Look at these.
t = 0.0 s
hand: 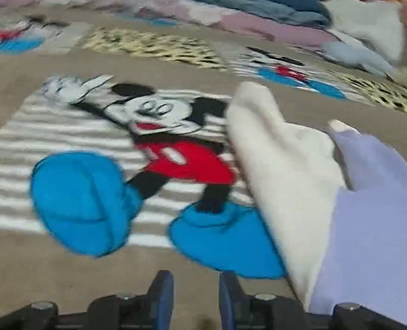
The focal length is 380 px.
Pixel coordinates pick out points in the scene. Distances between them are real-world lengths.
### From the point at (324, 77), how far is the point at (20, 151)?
29 in.

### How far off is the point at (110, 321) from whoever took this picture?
3 in.

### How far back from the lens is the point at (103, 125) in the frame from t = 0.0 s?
15 in.

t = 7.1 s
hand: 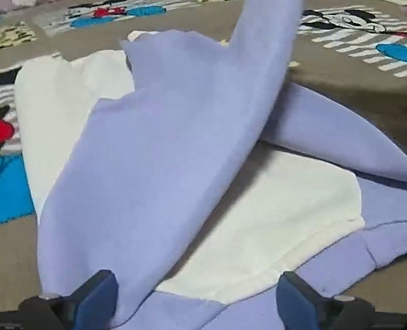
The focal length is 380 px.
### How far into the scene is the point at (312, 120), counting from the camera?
9 in.

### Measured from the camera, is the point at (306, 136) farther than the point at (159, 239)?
Yep.

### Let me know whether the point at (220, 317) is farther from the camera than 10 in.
Nope.

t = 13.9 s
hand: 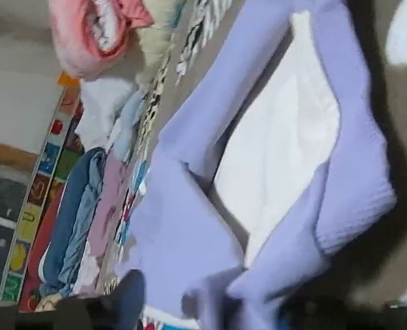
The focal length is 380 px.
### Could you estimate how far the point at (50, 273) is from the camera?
51 in.

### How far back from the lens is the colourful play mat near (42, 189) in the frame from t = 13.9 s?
70 in.

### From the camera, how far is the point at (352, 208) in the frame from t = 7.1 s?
8 in.

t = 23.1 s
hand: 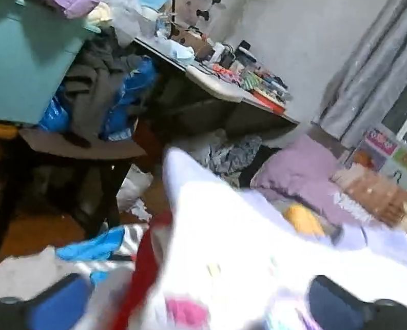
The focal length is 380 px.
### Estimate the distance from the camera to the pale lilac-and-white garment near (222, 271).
7 in.

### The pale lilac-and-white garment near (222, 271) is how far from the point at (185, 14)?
64 in.

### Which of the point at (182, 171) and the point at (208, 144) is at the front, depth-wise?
The point at (182, 171).

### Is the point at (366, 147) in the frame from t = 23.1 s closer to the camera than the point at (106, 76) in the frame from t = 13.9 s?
Nope.

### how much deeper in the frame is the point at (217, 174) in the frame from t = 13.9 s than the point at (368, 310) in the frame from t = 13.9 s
5 in.

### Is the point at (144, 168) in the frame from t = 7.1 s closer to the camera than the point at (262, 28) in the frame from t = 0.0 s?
Yep.

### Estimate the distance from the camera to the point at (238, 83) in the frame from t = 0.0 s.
24 in.

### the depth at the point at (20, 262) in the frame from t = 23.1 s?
17 in.

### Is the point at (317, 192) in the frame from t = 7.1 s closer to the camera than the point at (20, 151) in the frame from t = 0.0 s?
Yep.

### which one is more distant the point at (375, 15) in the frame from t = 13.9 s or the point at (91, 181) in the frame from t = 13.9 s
The point at (91, 181) in the frame from t = 13.9 s.

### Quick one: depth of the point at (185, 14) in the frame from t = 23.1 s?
64 in.

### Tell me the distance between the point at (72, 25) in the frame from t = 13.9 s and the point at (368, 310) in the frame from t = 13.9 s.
47 in.

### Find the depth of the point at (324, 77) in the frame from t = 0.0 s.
34 in.

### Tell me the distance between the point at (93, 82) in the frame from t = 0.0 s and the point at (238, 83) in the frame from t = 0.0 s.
9 in.

